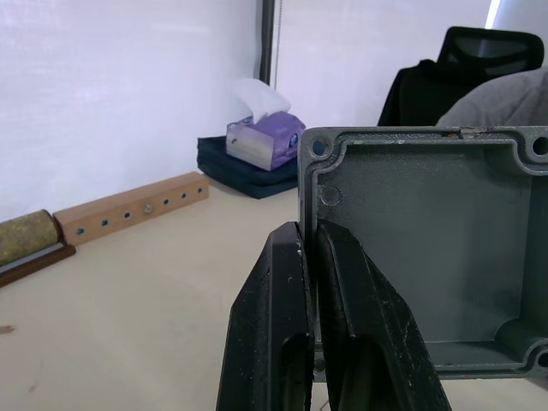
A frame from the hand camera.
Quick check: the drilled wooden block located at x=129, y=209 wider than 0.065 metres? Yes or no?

No.

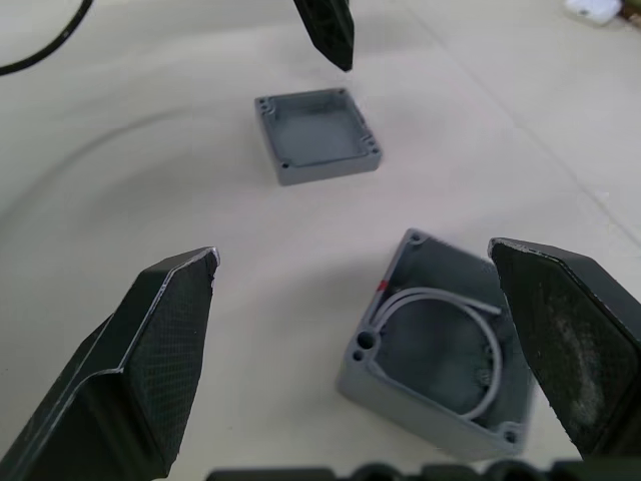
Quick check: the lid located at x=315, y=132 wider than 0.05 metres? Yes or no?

Yes.

